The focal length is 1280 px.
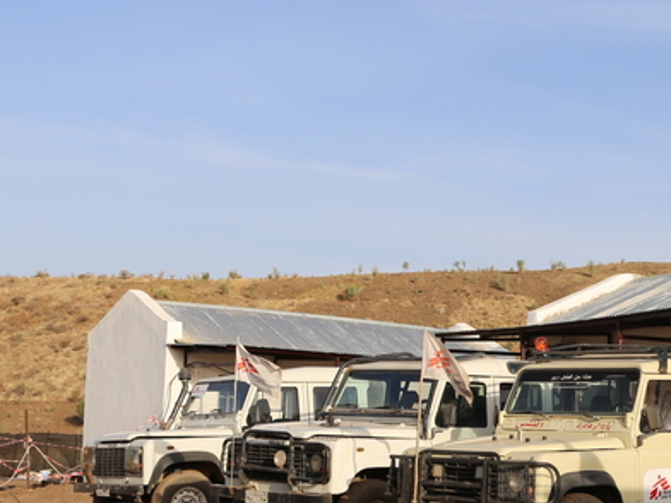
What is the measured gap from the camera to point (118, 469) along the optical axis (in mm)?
16470

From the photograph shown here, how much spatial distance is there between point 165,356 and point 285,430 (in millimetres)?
15173

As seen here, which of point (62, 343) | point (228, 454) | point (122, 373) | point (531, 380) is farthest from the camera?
point (62, 343)

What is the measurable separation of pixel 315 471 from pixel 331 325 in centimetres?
1896

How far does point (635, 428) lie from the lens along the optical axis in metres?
11.3

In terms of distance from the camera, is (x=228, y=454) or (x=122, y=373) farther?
(x=122, y=373)

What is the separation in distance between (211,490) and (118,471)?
1201 mm

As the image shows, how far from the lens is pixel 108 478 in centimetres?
1660

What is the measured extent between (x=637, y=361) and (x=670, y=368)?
0.31m

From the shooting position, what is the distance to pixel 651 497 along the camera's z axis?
11.2 m

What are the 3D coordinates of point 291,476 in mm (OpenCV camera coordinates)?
(-442, 2343, 13451)

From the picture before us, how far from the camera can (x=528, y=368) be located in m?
12.5

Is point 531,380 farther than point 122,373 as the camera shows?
No

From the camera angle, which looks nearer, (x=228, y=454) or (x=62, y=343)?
(x=228, y=454)

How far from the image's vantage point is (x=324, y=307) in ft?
187

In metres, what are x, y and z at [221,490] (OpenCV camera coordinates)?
(-1.38, 2.96, 16.12)

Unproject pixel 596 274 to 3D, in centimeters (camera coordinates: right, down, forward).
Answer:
(1254, 110, 6076)

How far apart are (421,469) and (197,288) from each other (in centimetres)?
5066

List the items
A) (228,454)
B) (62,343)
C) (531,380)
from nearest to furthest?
(531,380), (228,454), (62,343)

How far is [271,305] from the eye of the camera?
5760 cm

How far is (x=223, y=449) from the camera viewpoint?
53.1 feet

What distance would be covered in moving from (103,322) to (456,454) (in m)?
21.1

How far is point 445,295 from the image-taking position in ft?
191
